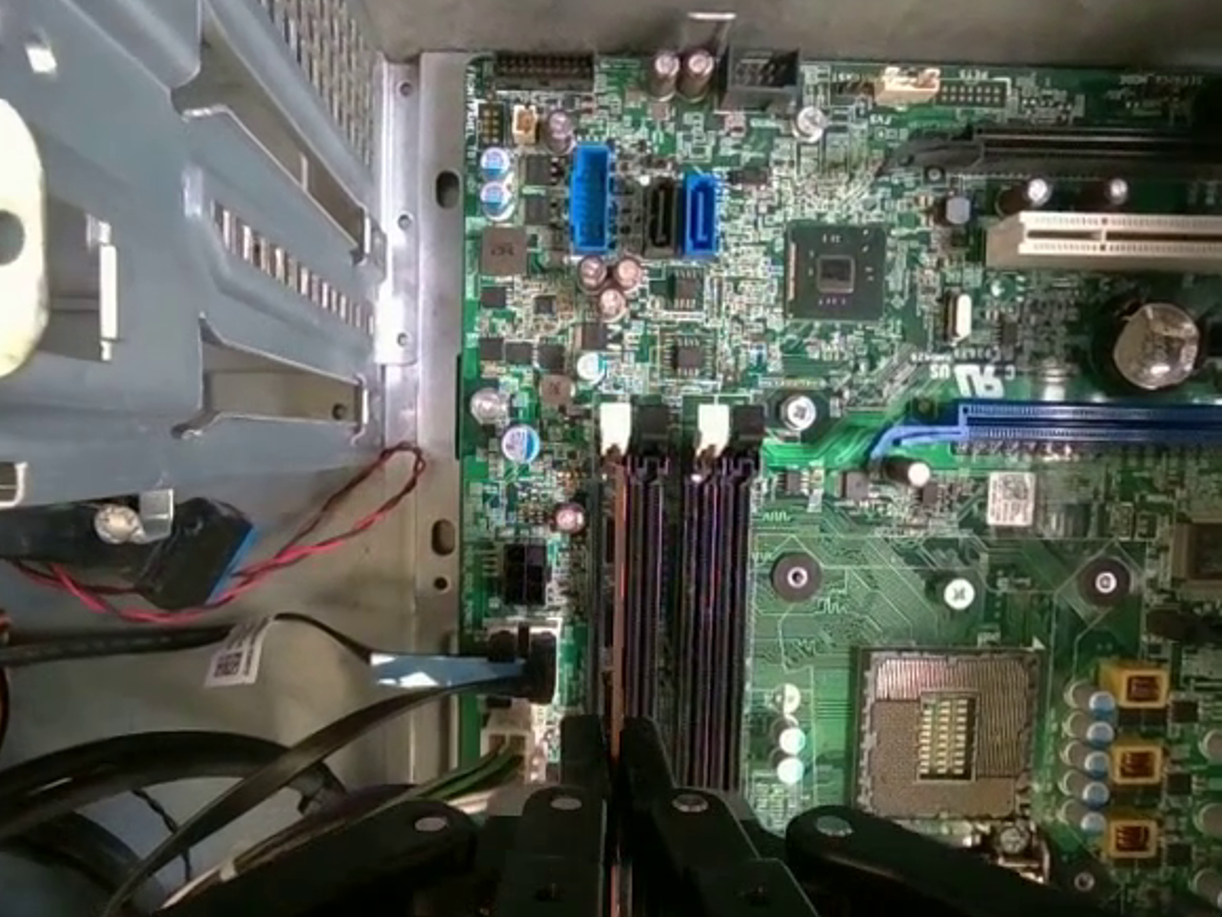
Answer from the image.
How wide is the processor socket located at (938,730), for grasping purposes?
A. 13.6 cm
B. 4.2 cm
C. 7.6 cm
B. 4.2 cm
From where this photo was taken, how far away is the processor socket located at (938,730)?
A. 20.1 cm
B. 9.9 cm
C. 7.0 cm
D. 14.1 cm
A. 20.1 cm
